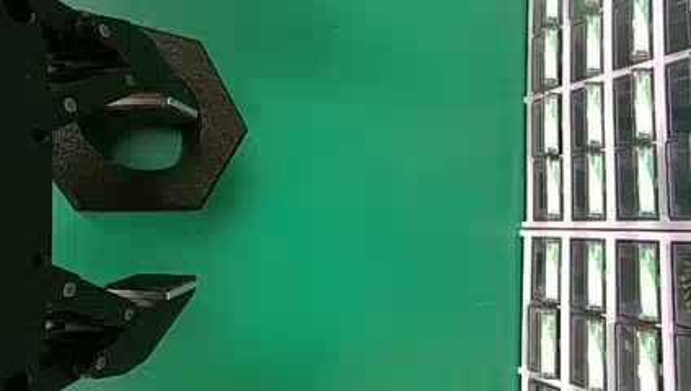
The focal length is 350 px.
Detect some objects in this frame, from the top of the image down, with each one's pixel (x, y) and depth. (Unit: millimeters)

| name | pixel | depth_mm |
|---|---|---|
| black storage bin | [623, 38] | 366 |
| black storage bin | [585, 62] | 389 |
| black storage bin | [587, 103] | 380 |
| black storage bin | [626, 109] | 354 |
| black storage bin | [546, 119] | 410 |
| black storage bin | [636, 166] | 339 |
| black storage bin | [589, 199] | 371 |
| black storage bin | [548, 204] | 405 |
| black storage bin | [546, 251] | 398 |
| black storage bin | [587, 256] | 363 |
| black storage bin | [638, 261] | 329 |
| black storage bin | [543, 321] | 387 |
| black storage bin | [587, 333] | 353 |
| black storage bin | [638, 349] | 320 |

